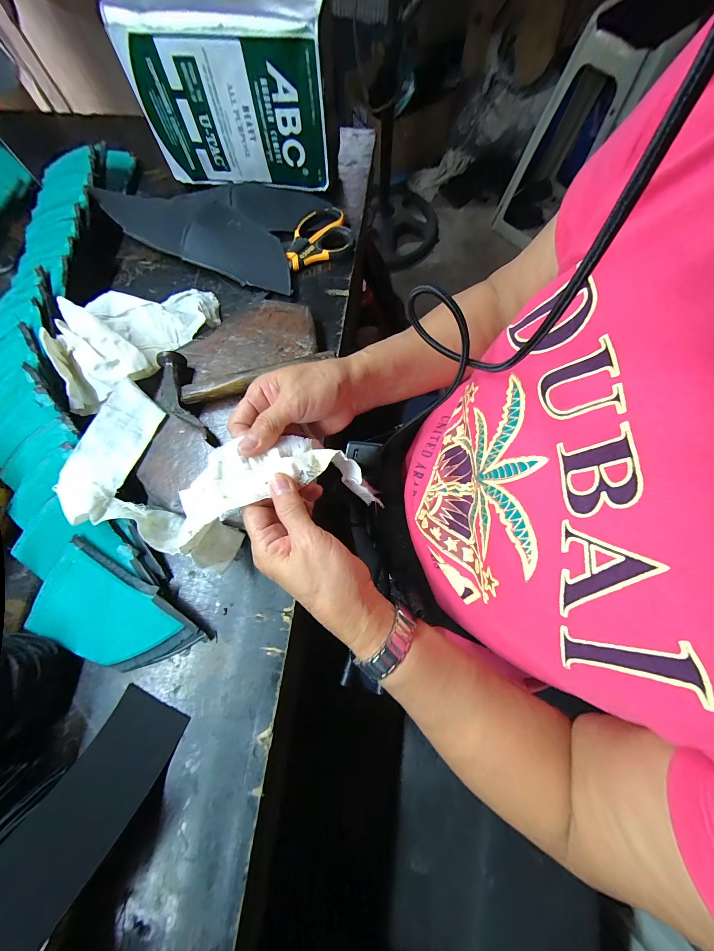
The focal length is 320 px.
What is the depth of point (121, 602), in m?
0.280
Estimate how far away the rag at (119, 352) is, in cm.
35.7
